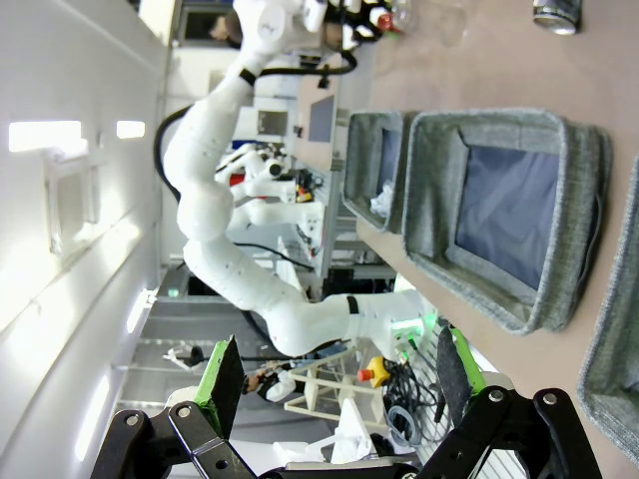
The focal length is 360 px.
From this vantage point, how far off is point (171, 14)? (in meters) ~4.443 m
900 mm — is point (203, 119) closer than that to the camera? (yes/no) Yes
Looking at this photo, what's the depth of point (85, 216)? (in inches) ~114.2 in
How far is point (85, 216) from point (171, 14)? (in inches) ~141.9 in
